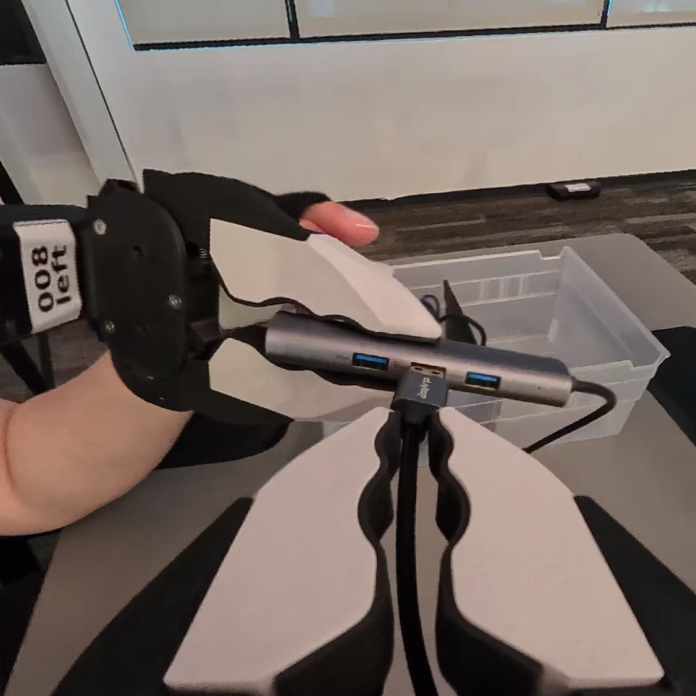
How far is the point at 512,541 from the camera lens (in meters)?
0.08

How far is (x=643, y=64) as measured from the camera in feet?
9.08

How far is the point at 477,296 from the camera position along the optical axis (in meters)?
0.57

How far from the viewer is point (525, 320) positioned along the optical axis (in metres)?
0.59

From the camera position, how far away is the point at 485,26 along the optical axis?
8.857ft

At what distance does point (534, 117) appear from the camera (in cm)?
286.2

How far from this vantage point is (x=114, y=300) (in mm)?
231

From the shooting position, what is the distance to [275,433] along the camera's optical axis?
0.50m

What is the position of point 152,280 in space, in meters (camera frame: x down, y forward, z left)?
(-0.023, 0.219, 0.074)

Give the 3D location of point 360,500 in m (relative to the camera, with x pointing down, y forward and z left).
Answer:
(0.029, 0.092, -0.003)

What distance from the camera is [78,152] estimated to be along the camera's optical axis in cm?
260.6

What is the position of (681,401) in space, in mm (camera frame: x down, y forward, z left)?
(55, 476, -352)
